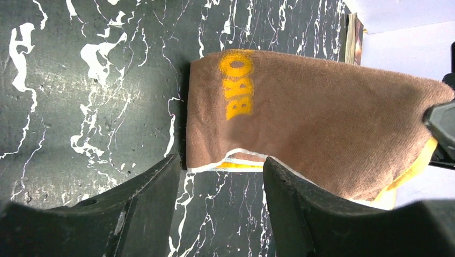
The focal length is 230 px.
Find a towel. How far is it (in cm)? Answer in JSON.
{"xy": [324, 114], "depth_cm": 22.1}
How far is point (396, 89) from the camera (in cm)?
18.8
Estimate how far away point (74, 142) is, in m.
0.20
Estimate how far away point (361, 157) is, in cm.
19.8
